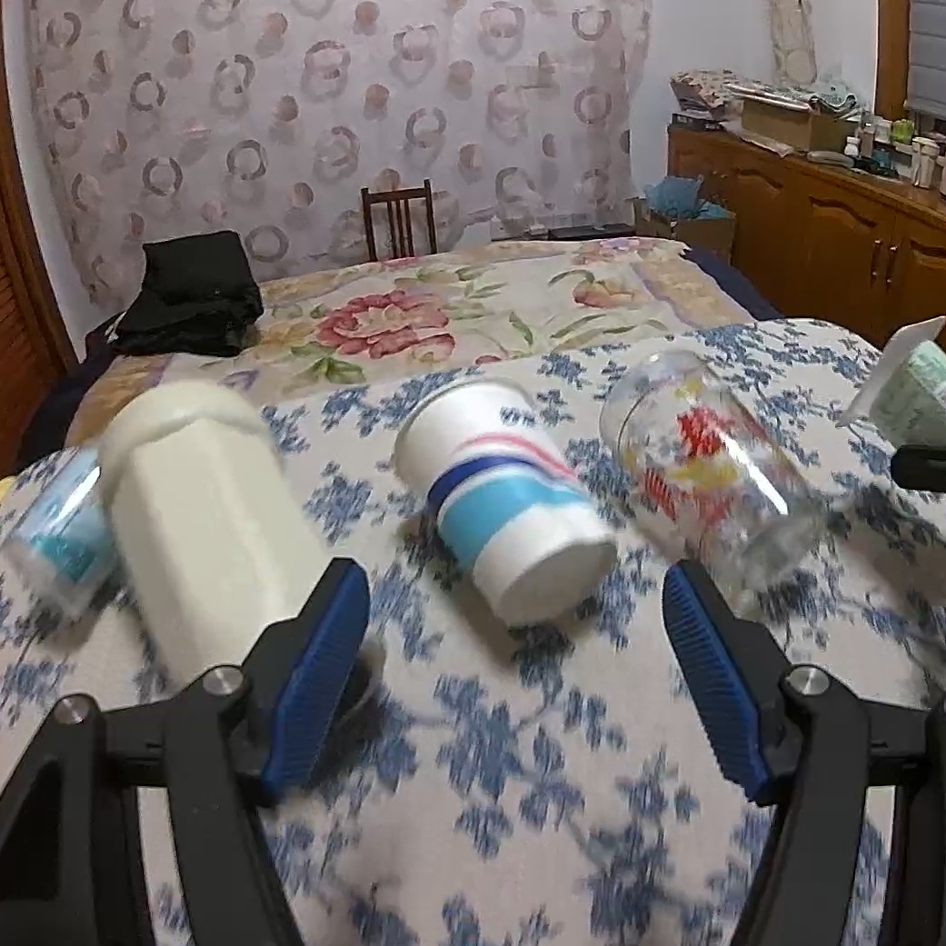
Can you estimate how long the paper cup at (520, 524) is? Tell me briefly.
I'd put the paper cup at (520, 524) at 10 centimetres.
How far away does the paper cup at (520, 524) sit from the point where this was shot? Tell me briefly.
Around 19 centimetres.
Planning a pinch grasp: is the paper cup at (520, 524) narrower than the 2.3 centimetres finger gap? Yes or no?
No
